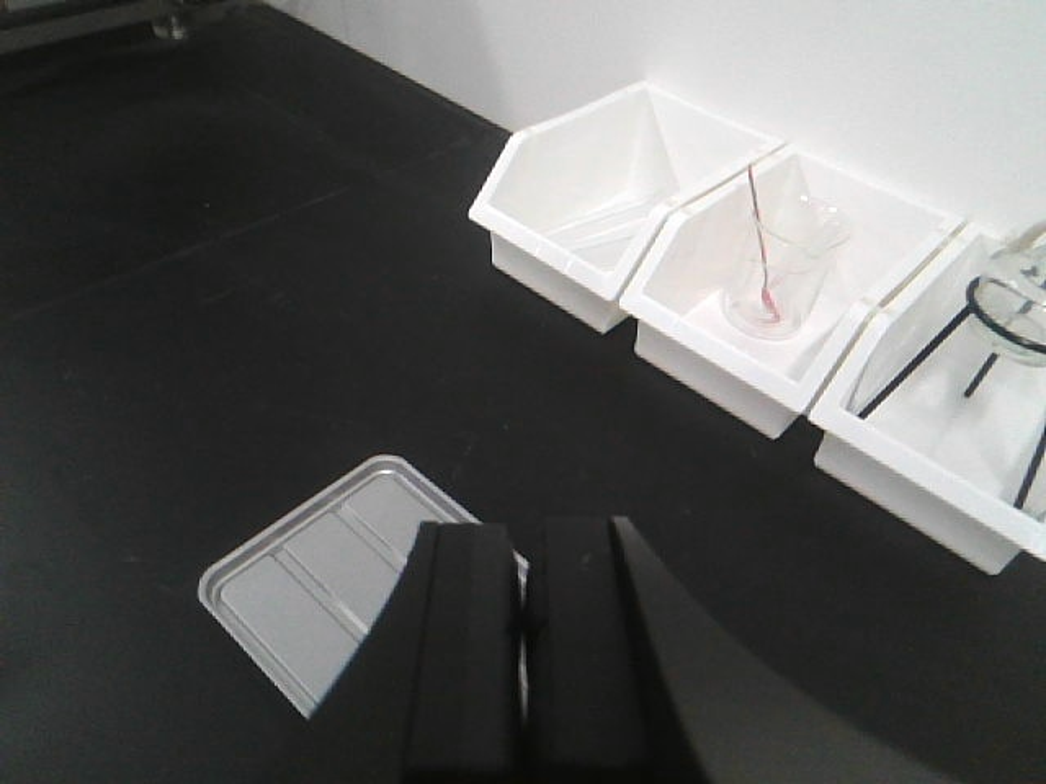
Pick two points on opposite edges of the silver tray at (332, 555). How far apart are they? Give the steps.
Real size ≈ 14.5 cm
Endpoints: (249, 654), (409, 464)
Size in the image = √((409 - 249)² + (654 - 464)²) = 248 px
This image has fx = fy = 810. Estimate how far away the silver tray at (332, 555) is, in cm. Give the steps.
Depth = focal length × real size / size in the image = 810 × 14.5 / 248 = 47.4 cm
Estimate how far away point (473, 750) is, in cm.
7.2
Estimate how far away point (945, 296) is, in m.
0.60
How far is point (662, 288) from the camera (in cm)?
60.9
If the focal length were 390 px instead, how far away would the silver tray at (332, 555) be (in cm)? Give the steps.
Depth = focal length × real size / size in the image = 390 × 14.5 / 248 = 22.8 cm
